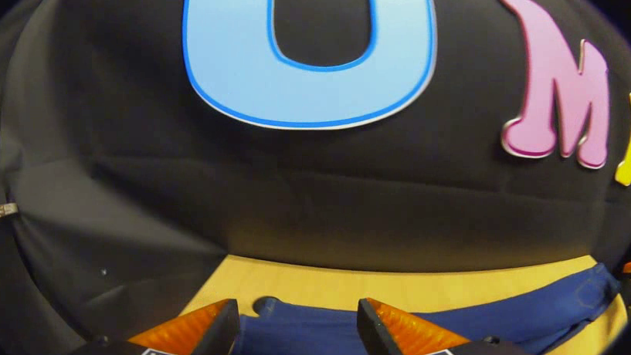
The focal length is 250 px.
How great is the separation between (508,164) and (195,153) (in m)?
0.457

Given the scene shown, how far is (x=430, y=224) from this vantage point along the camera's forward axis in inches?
14.23

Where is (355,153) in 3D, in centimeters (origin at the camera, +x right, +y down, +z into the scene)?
(5.0, -3.3, 30.0)

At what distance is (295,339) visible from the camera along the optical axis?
305 mm

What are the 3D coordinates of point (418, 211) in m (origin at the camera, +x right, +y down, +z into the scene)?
(0.156, 0.057, 0.348)

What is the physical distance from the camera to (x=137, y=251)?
0.413 m

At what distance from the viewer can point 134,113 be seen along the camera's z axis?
0.976 feet

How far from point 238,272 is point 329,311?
213mm

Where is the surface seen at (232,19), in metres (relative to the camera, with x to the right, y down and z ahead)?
(-0.095, -0.218, 0.227)

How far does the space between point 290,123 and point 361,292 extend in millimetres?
373

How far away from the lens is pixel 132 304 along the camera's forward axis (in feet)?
1.259

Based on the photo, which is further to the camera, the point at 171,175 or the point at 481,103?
the point at 171,175

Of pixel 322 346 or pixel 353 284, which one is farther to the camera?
pixel 353 284

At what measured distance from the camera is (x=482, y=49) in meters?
0.215

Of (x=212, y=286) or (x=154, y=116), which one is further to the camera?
(x=212, y=286)

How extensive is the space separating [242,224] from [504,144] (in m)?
0.439

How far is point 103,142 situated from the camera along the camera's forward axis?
12.85 inches

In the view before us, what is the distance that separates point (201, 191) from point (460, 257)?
50.6cm

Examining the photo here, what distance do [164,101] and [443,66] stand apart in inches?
14.38

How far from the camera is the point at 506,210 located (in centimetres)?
32.6

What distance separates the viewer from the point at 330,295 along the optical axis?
41.7cm
